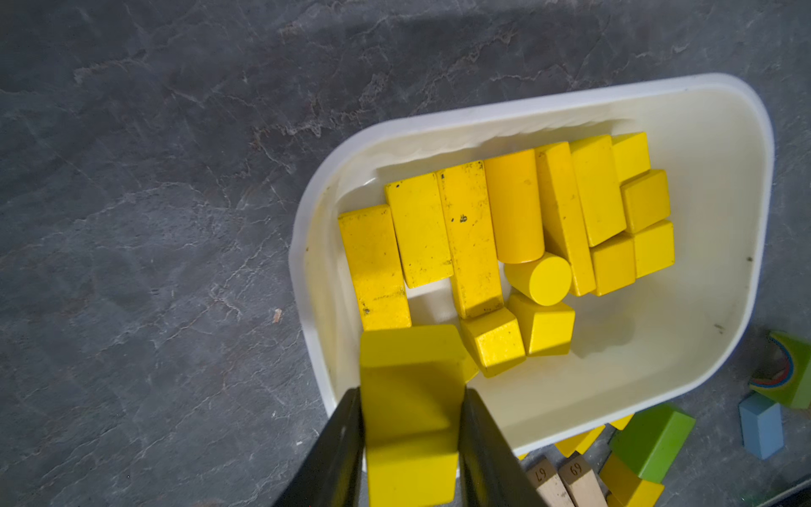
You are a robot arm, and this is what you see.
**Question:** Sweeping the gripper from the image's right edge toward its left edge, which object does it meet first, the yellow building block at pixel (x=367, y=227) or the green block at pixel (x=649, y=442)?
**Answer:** The green block.

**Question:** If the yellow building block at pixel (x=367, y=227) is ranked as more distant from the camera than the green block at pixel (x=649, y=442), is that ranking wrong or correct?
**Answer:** Wrong.

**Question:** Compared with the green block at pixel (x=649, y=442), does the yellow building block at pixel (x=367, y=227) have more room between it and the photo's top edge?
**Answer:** No.

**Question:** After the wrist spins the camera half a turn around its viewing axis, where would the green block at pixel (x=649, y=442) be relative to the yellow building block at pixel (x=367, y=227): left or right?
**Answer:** Left.

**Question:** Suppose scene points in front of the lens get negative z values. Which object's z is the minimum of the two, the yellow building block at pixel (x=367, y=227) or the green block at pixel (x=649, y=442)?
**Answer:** The green block.

